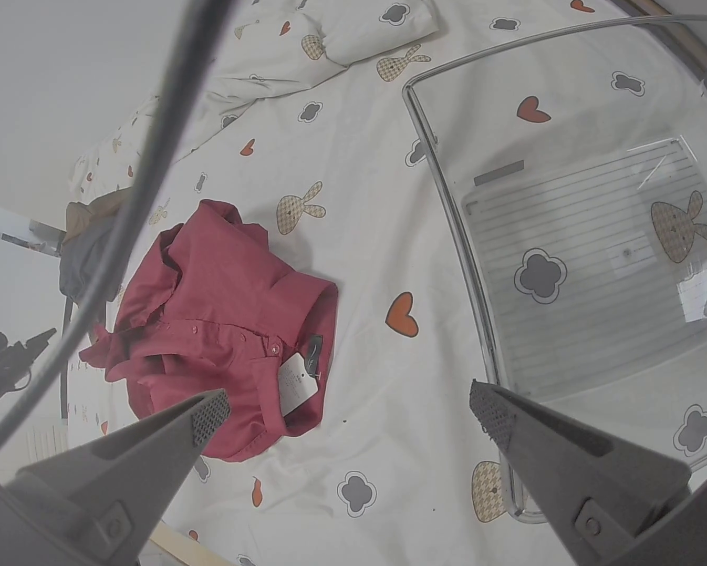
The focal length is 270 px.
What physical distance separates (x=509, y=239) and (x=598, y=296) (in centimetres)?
9.6

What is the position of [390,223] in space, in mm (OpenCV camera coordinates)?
(39, -64, 286)

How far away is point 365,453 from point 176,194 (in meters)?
0.645

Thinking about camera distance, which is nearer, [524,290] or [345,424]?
[524,290]

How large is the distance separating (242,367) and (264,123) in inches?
16.58

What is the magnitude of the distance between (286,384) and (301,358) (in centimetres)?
3.8

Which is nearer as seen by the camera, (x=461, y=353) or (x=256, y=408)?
(x=461, y=353)

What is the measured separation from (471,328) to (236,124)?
0.578 meters

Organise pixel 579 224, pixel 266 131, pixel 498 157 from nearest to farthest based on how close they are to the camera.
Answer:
pixel 579 224 < pixel 498 157 < pixel 266 131

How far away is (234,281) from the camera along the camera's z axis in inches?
11.58

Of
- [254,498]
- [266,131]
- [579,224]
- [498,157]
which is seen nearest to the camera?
[579,224]

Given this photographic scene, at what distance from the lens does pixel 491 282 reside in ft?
0.768

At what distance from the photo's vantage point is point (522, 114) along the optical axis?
0.790ft

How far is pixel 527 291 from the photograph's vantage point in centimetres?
21.9

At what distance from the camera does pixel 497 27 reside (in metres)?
0.267

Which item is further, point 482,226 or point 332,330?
point 332,330

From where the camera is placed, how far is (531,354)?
208 millimetres

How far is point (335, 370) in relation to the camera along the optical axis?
0.283m

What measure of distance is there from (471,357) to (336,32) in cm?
49.4

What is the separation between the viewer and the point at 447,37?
297 millimetres

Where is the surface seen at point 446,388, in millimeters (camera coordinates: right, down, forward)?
(82, 94, 229)

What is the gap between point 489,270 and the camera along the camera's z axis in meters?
0.237

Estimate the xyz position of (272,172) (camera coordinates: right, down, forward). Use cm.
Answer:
(-12.9, -17.3, 39.9)
